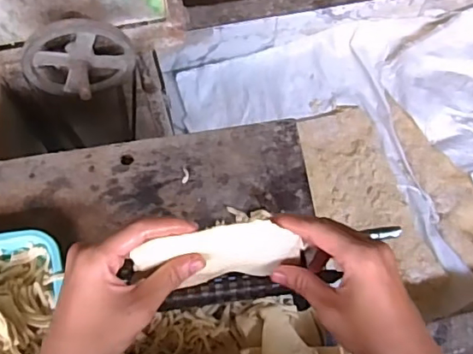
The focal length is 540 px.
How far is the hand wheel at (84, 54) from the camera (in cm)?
97.2
